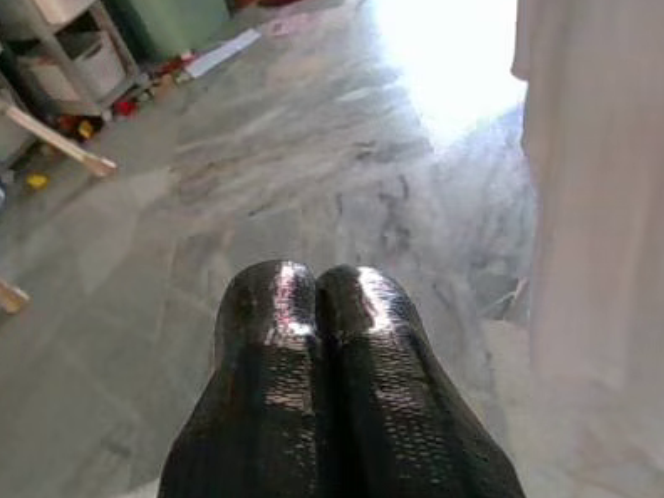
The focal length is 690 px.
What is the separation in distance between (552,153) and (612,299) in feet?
0.600

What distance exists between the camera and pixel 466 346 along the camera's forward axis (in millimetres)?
1075

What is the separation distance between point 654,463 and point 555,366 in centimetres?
16.6

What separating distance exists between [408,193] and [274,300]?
51.46 inches

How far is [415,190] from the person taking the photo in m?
1.371

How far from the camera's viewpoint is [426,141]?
58.10 inches

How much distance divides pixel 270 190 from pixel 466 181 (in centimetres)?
42.7

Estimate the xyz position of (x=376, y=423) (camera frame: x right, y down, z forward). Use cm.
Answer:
(0.4, 1.7, 6.4)

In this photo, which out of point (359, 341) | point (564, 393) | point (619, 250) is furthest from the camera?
point (564, 393)

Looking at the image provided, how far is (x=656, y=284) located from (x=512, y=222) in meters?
0.505

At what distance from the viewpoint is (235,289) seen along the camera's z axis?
85 mm

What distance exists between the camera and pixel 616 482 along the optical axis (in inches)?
34.89

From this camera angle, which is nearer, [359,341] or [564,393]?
[359,341]

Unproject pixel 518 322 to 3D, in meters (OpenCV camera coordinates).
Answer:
(0.290, 0.116, 1.082)

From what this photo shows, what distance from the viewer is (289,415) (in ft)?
0.207

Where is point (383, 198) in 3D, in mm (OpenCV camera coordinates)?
(101, -102, 1379)

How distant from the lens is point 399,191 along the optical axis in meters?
1.379

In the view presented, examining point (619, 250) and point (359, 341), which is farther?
point (619, 250)

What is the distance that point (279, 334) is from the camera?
0.075m

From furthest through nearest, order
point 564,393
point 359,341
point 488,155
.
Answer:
point 488,155, point 564,393, point 359,341

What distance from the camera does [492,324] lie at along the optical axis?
109.2 cm
